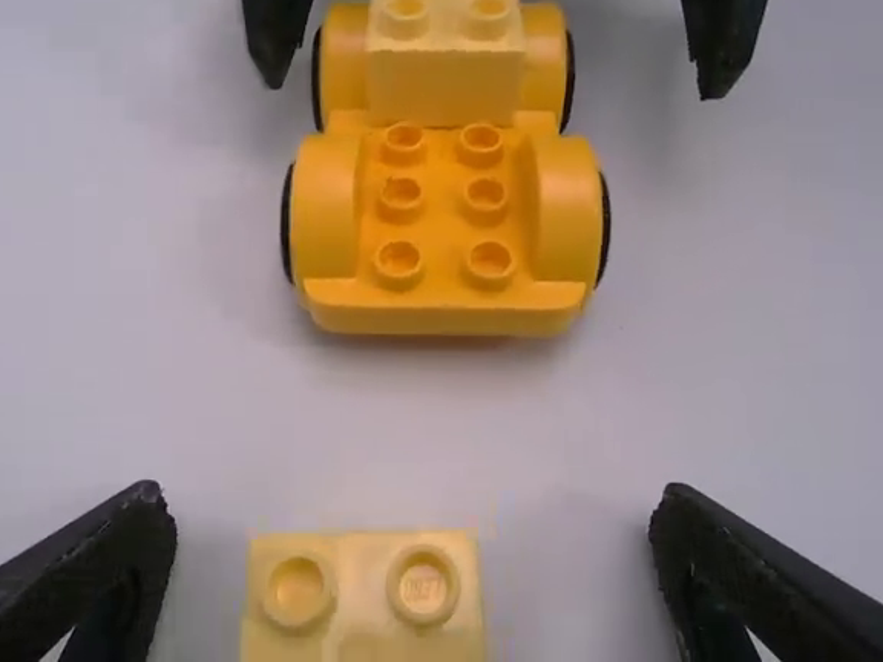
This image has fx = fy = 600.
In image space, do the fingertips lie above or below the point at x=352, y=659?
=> above
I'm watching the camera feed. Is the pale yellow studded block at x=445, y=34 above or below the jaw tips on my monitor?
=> above
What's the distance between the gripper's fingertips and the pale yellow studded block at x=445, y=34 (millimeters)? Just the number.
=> 91
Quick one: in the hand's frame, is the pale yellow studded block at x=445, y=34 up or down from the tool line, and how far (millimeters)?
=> up 68
